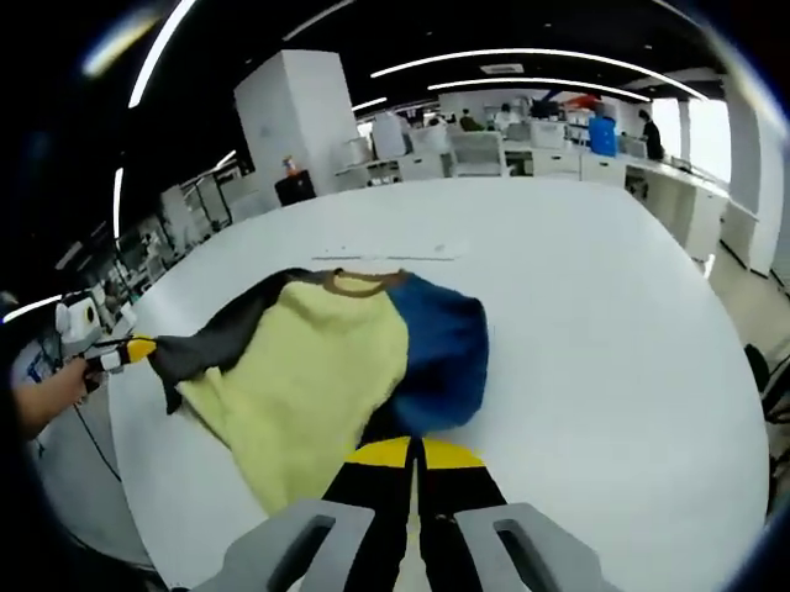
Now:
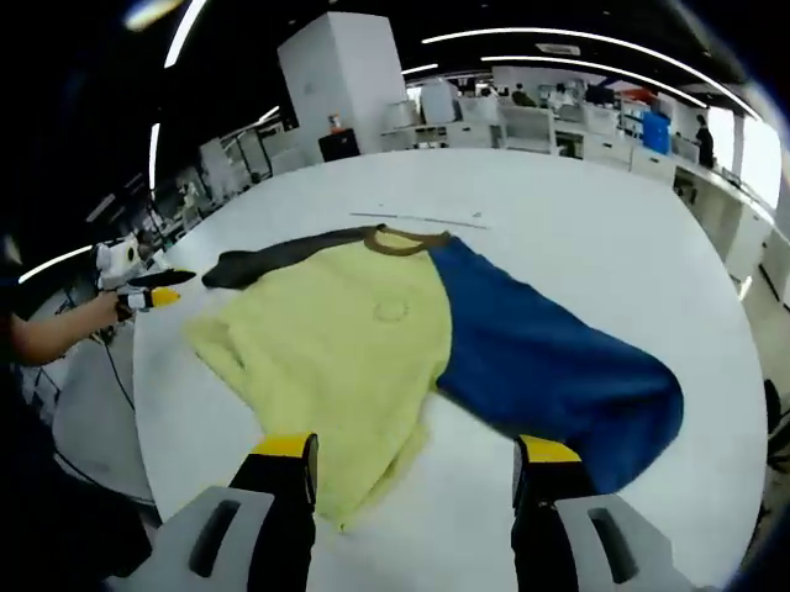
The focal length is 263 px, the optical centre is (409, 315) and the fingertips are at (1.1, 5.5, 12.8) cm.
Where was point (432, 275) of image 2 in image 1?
[392, 313]
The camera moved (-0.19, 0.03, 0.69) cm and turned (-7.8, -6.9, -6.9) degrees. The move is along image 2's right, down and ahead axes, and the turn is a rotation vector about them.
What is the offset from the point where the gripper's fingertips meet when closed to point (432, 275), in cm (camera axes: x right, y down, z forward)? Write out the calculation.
Same point in image 1: (392, 313)
Lens distortion: small
Without the rotation = (392, 313) rotated by (7.8, 6.9, 6.9) degrees = (426, 277)
Disparity in x = 426 - 432 = -6 px, too small to triangulate
Estimated depth ≈ 28.8 cm
Right of the camera = (x - centre x) × depth / focal length = (432 - 409) × 28.8 / 263 = 2.5 cm
Down from the camera = (y - centre y) × depth / focal length = (275 - 315) × 28.8 / 263 = -4.4 cm
From the fingertips = (right, down, depth) - fingertips = (2.5, -4.4, 28.8) - (1.1, 5.5, 12.8) = (1.4, -9.9, 16.0) cm
Is that point where the fingertips would close? no
